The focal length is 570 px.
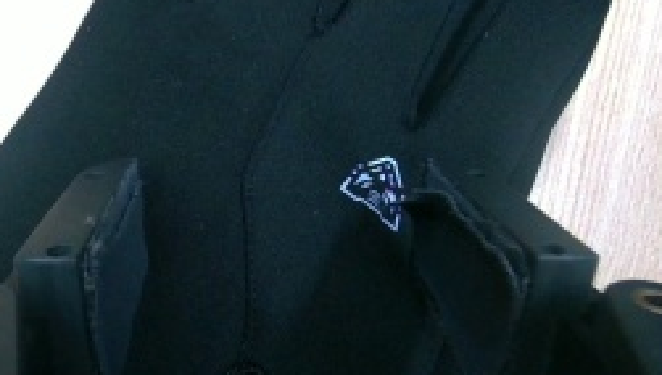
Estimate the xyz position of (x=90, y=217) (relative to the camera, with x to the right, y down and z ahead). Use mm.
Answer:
(-32, 4, 73)

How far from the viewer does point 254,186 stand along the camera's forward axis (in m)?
0.100

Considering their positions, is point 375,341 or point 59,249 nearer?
point 59,249

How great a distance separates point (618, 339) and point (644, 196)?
0.108 metres

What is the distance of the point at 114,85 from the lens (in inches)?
3.90

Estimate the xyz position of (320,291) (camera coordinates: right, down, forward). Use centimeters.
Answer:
(-0.2, 1.8, 9.9)

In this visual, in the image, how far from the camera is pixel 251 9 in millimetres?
107

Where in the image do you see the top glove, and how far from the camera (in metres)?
[251, 136], 0.101 metres

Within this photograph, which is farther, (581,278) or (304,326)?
(304,326)

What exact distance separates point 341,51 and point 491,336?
58mm

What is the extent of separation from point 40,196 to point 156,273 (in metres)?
0.025

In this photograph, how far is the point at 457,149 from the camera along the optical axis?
0.370 feet

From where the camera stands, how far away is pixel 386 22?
0.381 feet

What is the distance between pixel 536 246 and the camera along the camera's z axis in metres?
0.076

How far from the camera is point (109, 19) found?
103 mm

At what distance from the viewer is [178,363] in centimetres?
9.0

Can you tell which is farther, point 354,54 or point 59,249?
point 354,54

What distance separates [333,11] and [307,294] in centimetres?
5.5
